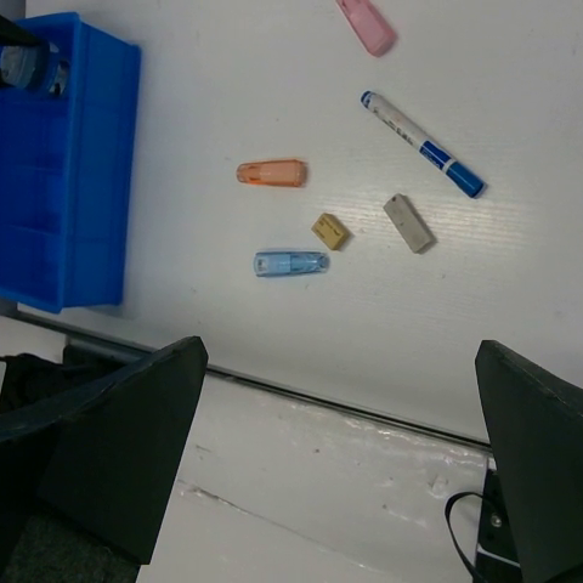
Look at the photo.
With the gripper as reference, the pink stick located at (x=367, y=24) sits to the right.
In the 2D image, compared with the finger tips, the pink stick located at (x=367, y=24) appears higher.
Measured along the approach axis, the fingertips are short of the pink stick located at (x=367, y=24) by 0.384 m.
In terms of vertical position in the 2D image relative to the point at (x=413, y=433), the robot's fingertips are further up.
